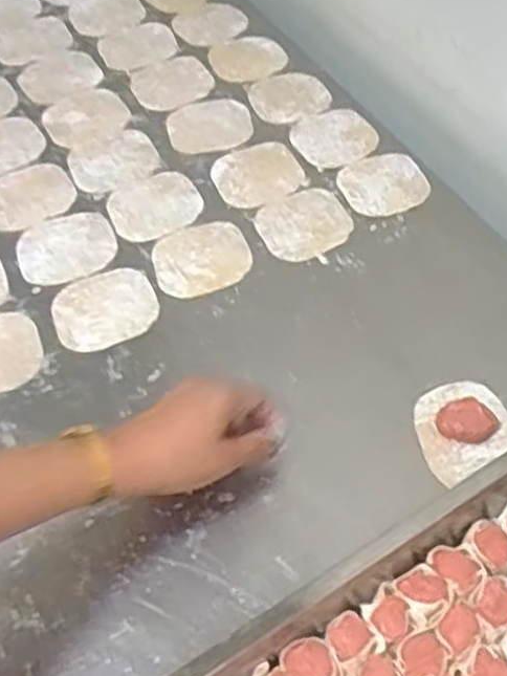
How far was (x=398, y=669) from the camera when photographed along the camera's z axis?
1.556ft

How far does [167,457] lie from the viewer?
1.632 ft

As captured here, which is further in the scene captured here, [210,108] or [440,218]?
[210,108]

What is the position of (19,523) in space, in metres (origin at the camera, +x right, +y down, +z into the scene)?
(-0.123, 0.098, 0.447)

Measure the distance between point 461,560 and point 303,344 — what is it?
0.21 m

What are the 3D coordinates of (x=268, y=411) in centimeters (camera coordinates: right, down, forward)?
(1.2, 5.2, 58.1)

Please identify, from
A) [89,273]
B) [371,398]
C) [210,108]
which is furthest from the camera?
[210,108]

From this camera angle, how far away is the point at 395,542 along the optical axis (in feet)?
1.63

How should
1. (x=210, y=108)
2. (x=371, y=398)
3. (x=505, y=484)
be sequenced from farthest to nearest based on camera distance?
(x=210, y=108) → (x=371, y=398) → (x=505, y=484)

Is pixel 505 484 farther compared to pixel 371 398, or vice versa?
pixel 371 398

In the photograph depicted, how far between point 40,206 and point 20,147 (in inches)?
3.63

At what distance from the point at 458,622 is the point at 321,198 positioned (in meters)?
0.40

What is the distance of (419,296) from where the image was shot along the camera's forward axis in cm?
67.3

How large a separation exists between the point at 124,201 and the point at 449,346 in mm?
322

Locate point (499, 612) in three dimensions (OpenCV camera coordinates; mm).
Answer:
(147, 164, 480)

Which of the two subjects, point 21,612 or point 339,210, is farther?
point 339,210

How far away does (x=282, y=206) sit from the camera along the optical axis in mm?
734

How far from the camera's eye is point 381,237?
71.1 cm

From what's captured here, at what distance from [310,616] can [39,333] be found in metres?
0.32

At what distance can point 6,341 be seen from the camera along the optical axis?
65.9 centimetres

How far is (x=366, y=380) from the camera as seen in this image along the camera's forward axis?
2.052 feet

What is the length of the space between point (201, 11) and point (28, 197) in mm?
322

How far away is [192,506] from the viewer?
22.54 inches
